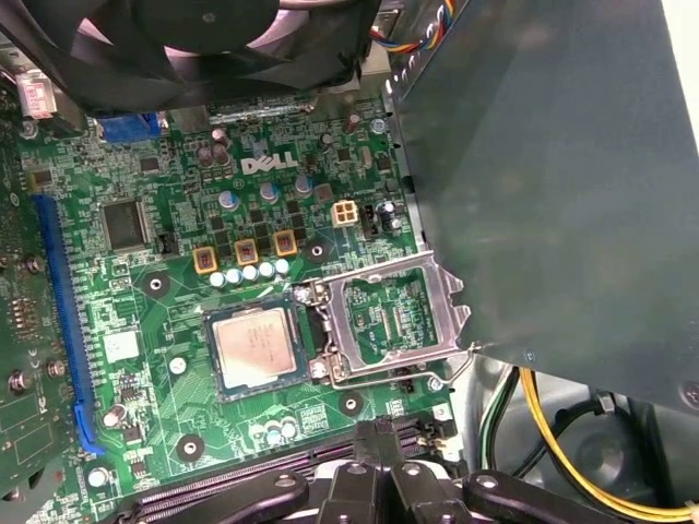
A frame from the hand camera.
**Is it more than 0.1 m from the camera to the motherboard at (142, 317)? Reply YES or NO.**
YES.

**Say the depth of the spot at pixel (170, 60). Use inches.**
About 5.6 in.

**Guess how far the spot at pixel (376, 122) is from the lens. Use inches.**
About 8.6 in.

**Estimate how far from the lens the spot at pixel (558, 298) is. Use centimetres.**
About 13.1 cm.

